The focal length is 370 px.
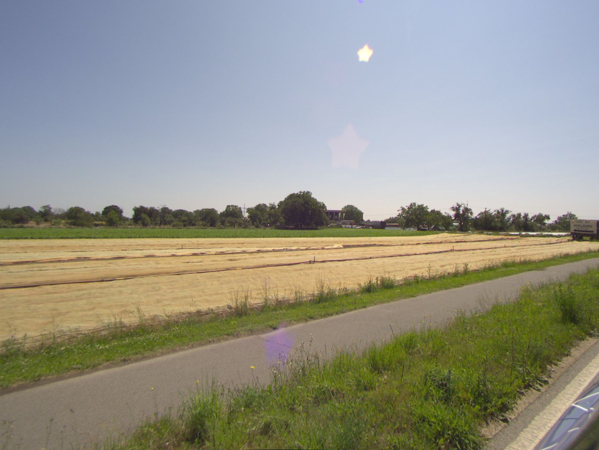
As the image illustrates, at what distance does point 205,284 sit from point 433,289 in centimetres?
806

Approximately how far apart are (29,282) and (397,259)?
20.5 metres

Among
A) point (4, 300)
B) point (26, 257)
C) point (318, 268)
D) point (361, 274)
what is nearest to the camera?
point (4, 300)

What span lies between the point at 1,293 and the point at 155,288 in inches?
191

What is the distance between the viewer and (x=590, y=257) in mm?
23995

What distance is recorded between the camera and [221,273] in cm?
1749

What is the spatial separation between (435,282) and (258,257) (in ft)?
48.8

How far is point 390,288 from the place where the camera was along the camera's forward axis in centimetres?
1209

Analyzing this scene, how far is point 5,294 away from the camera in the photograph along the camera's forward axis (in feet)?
38.4

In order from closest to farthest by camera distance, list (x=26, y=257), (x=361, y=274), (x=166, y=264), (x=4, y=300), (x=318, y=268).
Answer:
(x=4, y=300) → (x=361, y=274) → (x=318, y=268) → (x=166, y=264) → (x=26, y=257)

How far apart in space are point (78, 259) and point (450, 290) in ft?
76.2

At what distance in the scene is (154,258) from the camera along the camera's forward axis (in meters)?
23.9

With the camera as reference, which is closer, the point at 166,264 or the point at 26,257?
the point at 166,264

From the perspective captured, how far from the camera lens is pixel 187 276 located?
654 inches

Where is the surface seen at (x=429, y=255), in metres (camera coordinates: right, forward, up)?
(9.97, 28.92, -2.27)

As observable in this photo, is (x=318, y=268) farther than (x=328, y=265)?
No

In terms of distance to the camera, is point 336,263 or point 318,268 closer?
point 318,268

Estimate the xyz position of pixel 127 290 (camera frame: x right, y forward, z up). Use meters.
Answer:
(-5.84, 12.43, -2.15)

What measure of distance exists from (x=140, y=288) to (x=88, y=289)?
2007 millimetres

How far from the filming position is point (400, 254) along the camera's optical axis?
2955 cm

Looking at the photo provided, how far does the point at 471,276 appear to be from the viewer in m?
14.9

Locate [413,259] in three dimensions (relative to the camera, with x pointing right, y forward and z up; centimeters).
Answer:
(794, 2634, -232)

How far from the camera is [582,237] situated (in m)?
57.3
